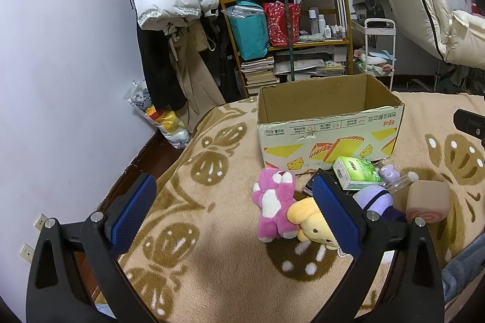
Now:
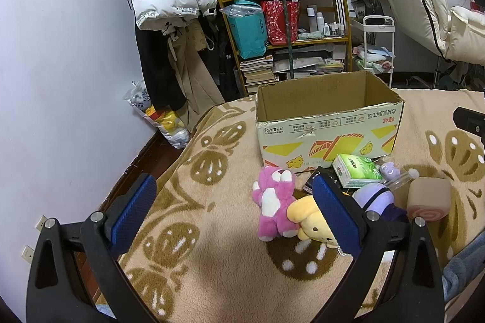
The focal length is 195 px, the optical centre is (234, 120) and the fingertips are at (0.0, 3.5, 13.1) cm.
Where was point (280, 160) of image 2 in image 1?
[281, 162]
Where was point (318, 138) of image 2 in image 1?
[318, 140]
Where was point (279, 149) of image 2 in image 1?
[280, 151]
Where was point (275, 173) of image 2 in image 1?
[276, 174]
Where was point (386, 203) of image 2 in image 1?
[386, 205]
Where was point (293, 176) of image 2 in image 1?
[294, 178]
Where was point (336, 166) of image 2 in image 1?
[336, 168]
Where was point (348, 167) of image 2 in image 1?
[348, 169]
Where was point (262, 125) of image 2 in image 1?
[263, 127]
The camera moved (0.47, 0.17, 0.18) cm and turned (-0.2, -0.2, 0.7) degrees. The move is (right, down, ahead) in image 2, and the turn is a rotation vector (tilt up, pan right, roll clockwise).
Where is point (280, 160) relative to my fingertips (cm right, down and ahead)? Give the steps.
Same point in image 1: (281, 162)
Lens distortion: small
With the camera's turn undone = (281, 162) rotated by (0.2, 0.2, -0.7) degrees = (282, 161)
Shift in x = 282 - 280 = 2 px, too small to triangulate
Estimated depth ≈ 30.0 cm
Right of the camera ≈ 7.3 cm
Down from the camera ≈ 6.5 cm
From the fingertips = (right, down, depth) - fingertips = (7.3, 6.5, 30.0) - (0.0, 3.5, 13.1) = (7.3, 3.0, 16.9) cm
Between the fingers? no
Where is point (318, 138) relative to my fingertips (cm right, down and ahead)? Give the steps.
Same point in image 1: (318, 140)
Lens distortion: small
With the camera's turn undone = (318, 140) rotated by (0.2, 0.2, -0.7) degrees = (319, 138)
Shift in x = 319 - 318 = 1 px, too small to triangulate
Estimated depth ≈ 26.7 cm
Right of the camera ≈ 12.3 cm
Down from the camera ≈ 2.7 cm
From the fingertips = (right, down, depth) - fingertips = (12.3, 2.7, 26.7) - (0.0, 3.5, 13.1) = (12.3, -0.8, 13.6) cm
Between the fingers? no
